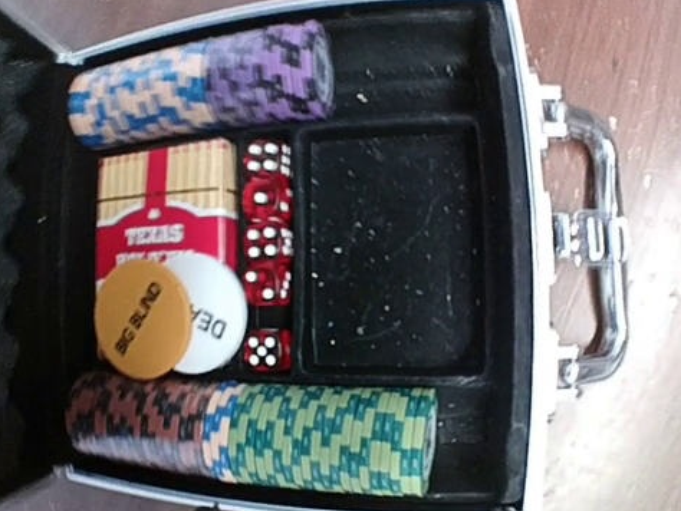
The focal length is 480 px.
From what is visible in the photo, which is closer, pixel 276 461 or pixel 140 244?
pixel 276 461

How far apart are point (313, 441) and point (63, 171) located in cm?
15.6

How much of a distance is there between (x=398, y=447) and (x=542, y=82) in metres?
0.158

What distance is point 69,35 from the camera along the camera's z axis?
9.73 inches

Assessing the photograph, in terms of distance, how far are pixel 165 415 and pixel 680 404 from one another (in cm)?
21.0

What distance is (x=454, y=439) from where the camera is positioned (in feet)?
0.588

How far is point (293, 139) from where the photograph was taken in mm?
188

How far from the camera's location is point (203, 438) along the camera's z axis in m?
0.159

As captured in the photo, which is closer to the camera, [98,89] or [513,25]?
[513,25]

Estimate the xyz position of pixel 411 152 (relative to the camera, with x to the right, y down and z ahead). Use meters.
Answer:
(0.028, -0.041, 0.191)

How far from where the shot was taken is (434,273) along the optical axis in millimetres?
186

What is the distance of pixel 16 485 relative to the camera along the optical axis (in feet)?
0.506

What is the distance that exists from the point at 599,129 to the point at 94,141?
0.713ft

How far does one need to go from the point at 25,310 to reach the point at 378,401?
158mm

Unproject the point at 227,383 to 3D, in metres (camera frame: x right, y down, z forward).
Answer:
(-0.043, 0.049, 0.177)

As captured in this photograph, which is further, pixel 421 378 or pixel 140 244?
pixel 140 244

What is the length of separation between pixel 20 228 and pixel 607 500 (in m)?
0.284

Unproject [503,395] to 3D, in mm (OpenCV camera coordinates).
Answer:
(55, 47, 153)

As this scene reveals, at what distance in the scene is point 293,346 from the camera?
0.181 m

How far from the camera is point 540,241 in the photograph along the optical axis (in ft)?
0.492

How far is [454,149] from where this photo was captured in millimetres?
186
